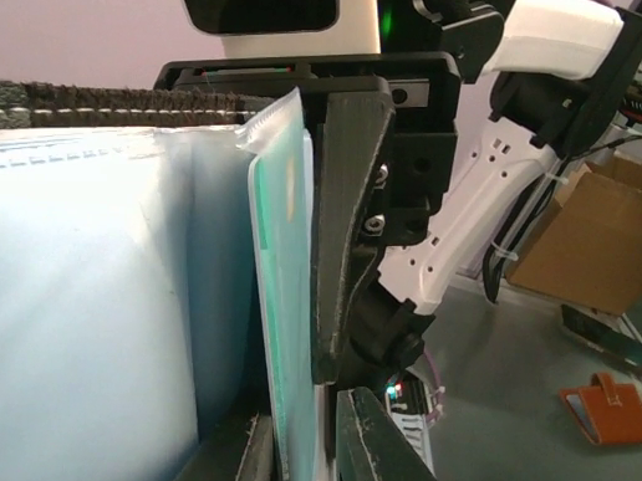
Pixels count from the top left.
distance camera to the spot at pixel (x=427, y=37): 9.9 in
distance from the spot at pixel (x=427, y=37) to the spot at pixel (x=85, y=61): 24.3 in
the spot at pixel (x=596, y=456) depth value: 26.5 in
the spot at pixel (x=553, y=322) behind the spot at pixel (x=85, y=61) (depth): 6.7 in
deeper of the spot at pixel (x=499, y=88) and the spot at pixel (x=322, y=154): the spot at pixel (x=499, y=88)
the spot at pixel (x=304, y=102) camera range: 6.4 in
